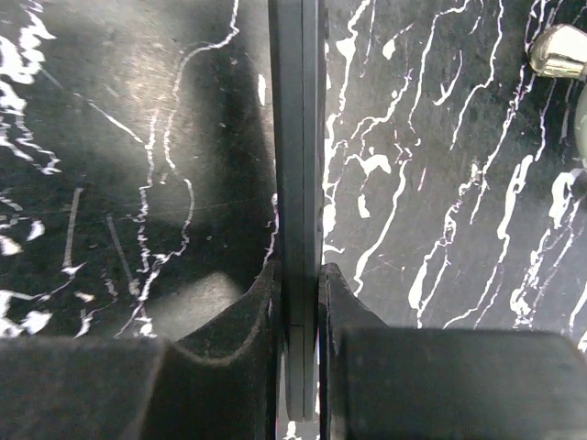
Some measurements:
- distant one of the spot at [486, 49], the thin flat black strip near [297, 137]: the spot at [486, 49]
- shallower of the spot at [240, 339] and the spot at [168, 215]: the spot at [240, 339]
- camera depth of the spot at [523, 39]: 7.7in
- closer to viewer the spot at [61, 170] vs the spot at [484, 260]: the spot at [61, 170]
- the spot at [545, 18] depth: 7.9in
